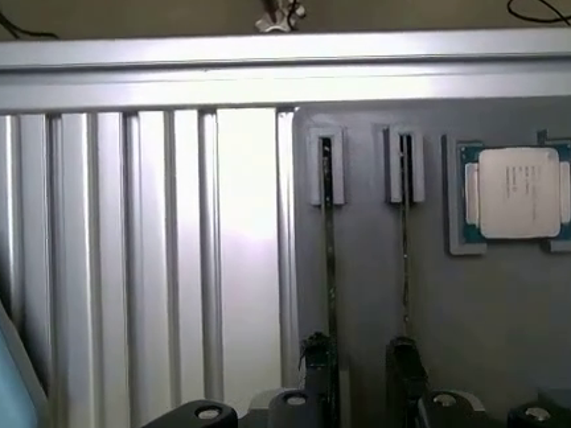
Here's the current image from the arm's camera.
<question>From where this photo was taken, how far away is the spot at x=557, y=373 in centimetres? Tell me briefly.</question>
<answer>Around 25 centimeters.</answer>
<question>Determine whether the spot at x=477, y=120 is positioned at a distance of less than 39 centimeters from the camera. True or false?</question>
<answer>True</answer>
<question>Determine the distance from the spot at x=569, y=54 to the spot at x=557, y=373. [centimetres] Tell me briefly.</question>
<answer>Around 16 centimeters, point to point.</answer>
<question>how far away is the spot at x=333, y=238 from the camera in this shot
[centimetres] Tell me briefly.</question>
<answer>Close to 25 centimeters.</answer>
<question>Calculate the distance from the spot at x=333, y=238 to the spot at x=477, y=120. [centimetres] Tell me briefly.</question>
<answer>My estimate is 9 centimeters.</answer>
